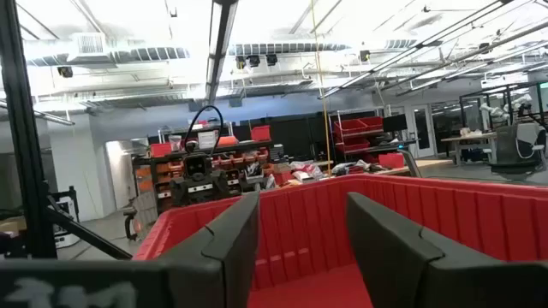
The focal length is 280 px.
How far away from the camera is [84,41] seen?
139.98 inches

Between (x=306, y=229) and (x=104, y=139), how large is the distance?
589.6 centimetres

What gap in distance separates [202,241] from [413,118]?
20.779 ft

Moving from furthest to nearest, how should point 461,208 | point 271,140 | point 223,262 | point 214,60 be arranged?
point 214,60
point 271,140
point 461,208
point 223,262

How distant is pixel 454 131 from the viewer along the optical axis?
5.61 meters

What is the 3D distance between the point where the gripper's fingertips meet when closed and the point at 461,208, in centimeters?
37.8

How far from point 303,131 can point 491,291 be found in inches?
187.04

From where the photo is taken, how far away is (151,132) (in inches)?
216.87

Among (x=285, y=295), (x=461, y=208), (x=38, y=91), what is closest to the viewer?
(x=461, y=208)

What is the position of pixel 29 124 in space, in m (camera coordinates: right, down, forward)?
(-0.556, -0.074, 0.627)

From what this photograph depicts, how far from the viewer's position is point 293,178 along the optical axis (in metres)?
2.93

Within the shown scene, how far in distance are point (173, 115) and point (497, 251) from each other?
5824mm

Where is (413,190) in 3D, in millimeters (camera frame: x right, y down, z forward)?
(232, 56, 465)

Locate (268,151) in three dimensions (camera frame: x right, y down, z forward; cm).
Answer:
(-5.9, -5.5, 251.4)

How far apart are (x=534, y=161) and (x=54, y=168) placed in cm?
755.6

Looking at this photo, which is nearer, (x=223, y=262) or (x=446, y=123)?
(x=223, y=262)

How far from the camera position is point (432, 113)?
5699 mm

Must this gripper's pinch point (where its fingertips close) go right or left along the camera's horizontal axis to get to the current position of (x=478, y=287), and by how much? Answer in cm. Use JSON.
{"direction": "right", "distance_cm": 2.3}

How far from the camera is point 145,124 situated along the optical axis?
5507 mm

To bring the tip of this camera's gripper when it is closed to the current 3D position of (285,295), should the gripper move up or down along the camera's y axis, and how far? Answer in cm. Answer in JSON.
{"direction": "down", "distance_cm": 23.9}

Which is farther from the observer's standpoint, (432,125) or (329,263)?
(432,125)

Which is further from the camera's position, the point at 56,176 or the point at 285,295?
the point at 56,176

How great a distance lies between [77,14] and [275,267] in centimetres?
422.4

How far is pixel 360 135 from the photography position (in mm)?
4630

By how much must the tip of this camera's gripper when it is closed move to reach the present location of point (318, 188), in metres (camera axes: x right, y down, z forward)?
(0.079, 0.047, 0.471)

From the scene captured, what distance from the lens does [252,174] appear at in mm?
2421

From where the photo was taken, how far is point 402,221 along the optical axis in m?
0.08
